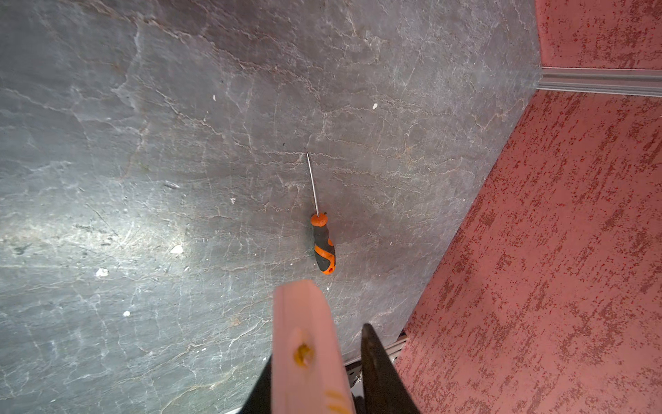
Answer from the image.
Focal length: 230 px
Q: What's the depth to the red side wall at pixel <537, 251>? (in cm) Round it. Answer in a sentence.
A: The range from the camera to the red side wall at pixel <537, 251> is 53 cm.
Q: How far is the remote at pixel <304, 323> from the red side wall at pixel <537, 251>? (in cm) Round it. Answer in a sentence.
A: Going straight from the remote at pixel <304, 323> to the red side wall at pixel <537, 251> covers 67 cm.
Q: In this photo, does the orange-and-black screwdriver at pixel <323, 247> lie less than 64 cm from the point the shot was taken from?
A: Yes
